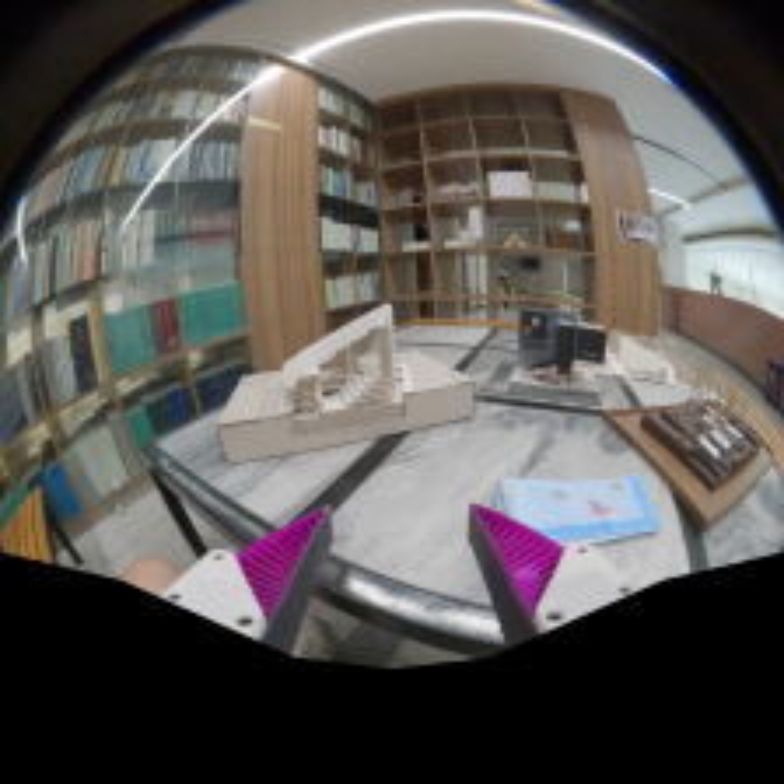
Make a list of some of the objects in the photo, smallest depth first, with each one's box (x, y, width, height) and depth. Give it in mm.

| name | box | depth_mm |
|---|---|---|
| book | [497, 476, 161, 66] | 313 |
| white architectural model | [220, 304, 256, 158] | 632 |
| white architectural model | [620, 332, 56, 50] | 948 |
| book | [126, 406, 28, 42] | 1084 |
| book | [154, 298, 28, 56] | 1169 |
| wooden bookcase | [318, 80, 64, 249] | 2361 |
| white box | [486, 172, 46, 24] | 2387 |

